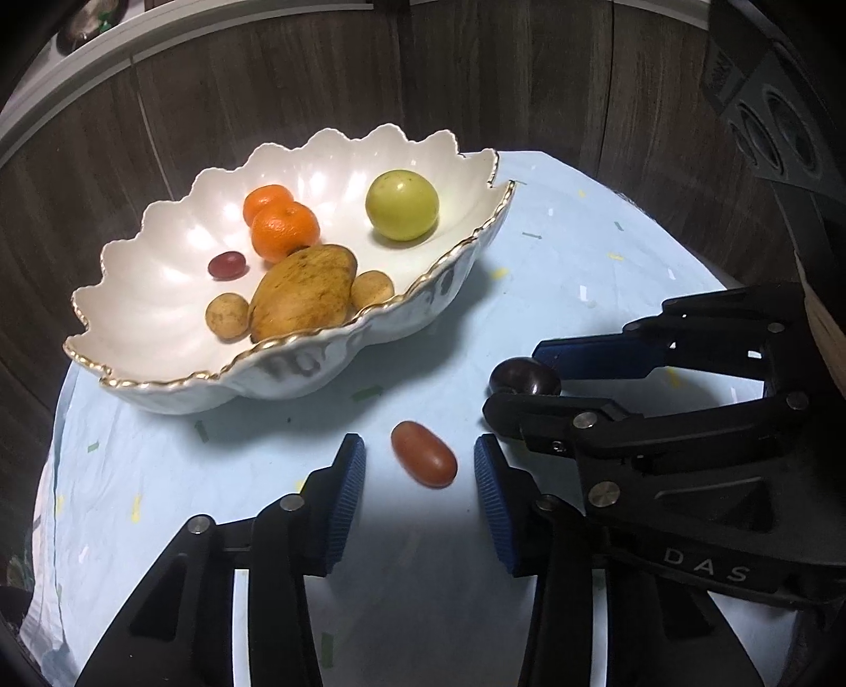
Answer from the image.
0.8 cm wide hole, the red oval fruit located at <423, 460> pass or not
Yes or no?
no

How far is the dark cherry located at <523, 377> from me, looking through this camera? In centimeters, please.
Roughly 12.3 cm from the viewpoint.

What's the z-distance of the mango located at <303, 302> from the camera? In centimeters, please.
12.9 cm or so.

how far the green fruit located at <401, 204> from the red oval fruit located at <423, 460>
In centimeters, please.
They're about 14.7 cm apart.

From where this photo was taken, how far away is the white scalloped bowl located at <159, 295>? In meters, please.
Close to 0.180 m.

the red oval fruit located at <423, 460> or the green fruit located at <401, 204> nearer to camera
The red oval fruit is in front.

